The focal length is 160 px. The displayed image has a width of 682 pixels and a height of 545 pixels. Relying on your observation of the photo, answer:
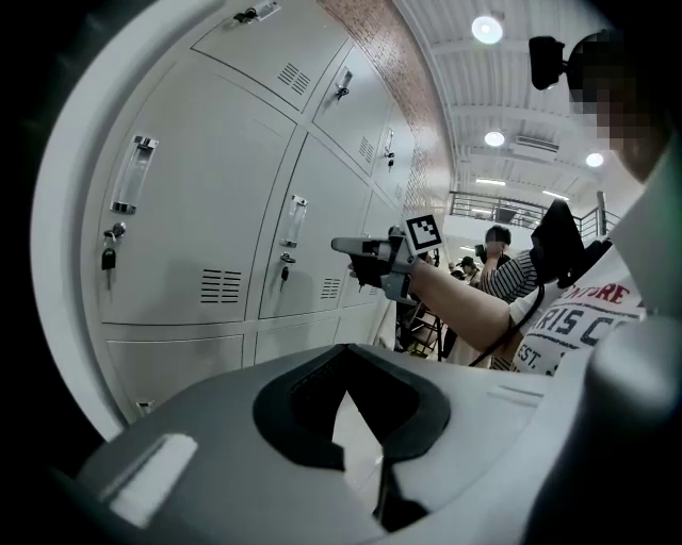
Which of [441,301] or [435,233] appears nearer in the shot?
[435,233]

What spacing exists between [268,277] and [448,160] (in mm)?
5586

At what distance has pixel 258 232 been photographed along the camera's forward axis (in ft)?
0.903

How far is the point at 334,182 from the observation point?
1.248ft

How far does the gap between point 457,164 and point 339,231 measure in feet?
22.417

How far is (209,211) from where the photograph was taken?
0.202 metres

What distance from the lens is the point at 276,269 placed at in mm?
324

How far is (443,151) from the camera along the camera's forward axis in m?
3.070

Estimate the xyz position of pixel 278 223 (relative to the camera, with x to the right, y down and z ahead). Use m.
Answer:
(-0.125, -0.096, 0.302)

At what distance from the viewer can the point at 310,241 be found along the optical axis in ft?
1.227

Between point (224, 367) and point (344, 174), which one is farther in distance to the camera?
point (344, 174)

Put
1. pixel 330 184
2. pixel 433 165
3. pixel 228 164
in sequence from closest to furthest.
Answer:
1. pixel 228 164
2. pixel 330 184
3. pixel 433 165

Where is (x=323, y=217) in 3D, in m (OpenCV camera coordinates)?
(-0.045, -0.133, 0.385)

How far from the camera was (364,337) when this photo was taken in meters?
0.759

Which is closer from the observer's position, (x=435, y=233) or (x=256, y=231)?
(x=435, y=233)

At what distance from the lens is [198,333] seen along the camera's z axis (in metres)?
0.222

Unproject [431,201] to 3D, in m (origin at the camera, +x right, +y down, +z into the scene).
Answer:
(1.764, -1.374, 2.794)

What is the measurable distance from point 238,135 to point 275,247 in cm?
21.7

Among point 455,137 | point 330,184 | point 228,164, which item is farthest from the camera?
point 455,137

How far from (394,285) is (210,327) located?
34.1 centimetres

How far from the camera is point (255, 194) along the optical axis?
0.821 ft

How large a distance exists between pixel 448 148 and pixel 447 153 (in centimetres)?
28.2

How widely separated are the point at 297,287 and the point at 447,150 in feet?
17.929
